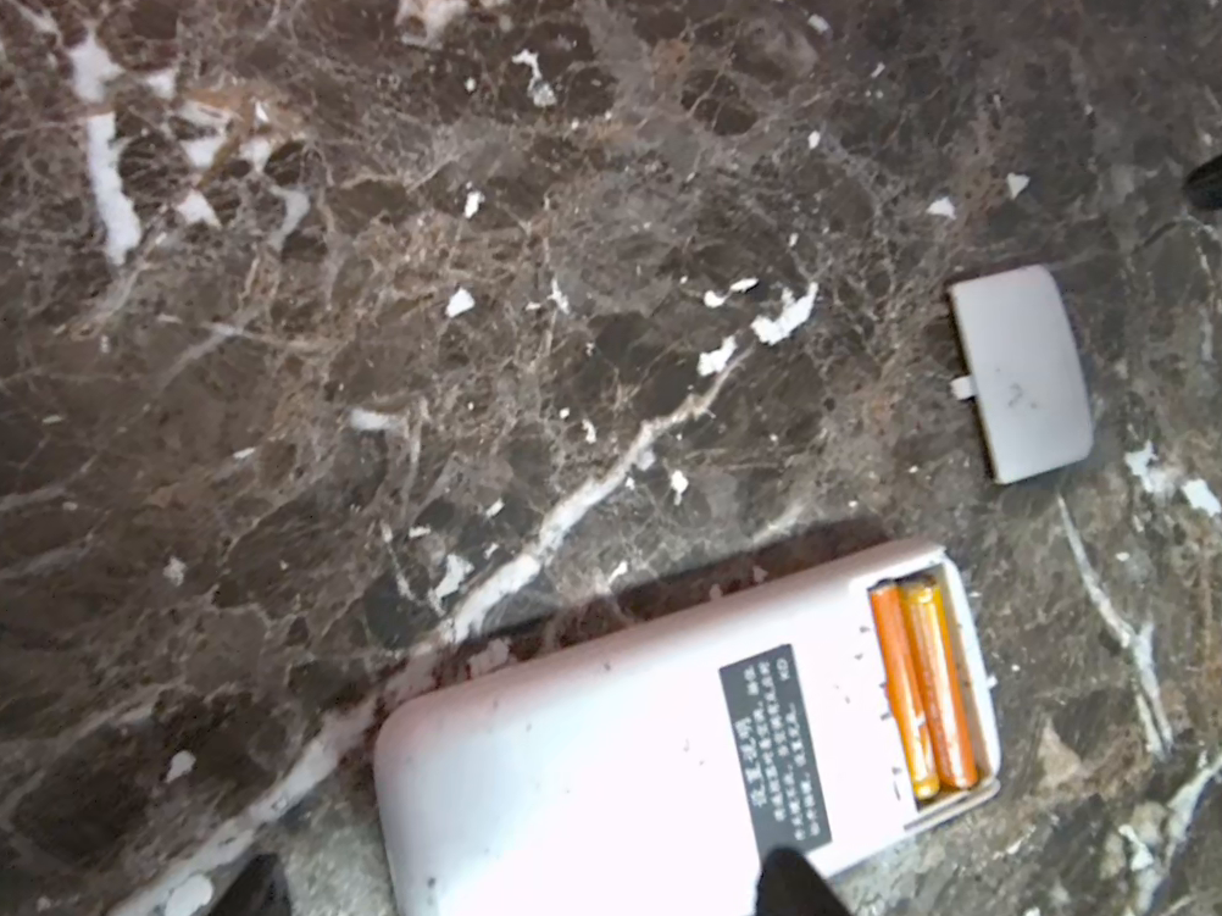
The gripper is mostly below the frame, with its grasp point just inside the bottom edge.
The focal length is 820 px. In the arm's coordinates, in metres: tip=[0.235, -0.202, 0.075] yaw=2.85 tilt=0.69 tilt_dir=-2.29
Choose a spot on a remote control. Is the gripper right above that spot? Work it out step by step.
Remote control: pixel (639, 795)
Going straight down, the gripper lands at: (415, 793)
Offset right in the picture ≈ 0.041 m
Offset up in the picture ≈ -0.003 m
Picture right, in the arm's axes = (cos(yaw), sin(yaw)) = (cos(2.85), sin(2.85)) = (-0.958, 0.287)
Picture up, in the arm's axes = (-sin(yaw), cos(yaw)) = (-0.287, -0.958)
Move = offset right * picture right + offset up * picture up = 0.041 * (-0.958, 0.287) + (-0.003) * (-0.287, -0.958) = (-0.038, 0.015) m
Target = tip + move = (0.235, -0.202) + (-0.038, 0.015) = (0.197, -0.187) m
Length of the move = sqrt((-0.038)^2 + 0.015^2) = 0.041 m
Lined up (within 0.02 m)? 0.041 >= 0.02, so no
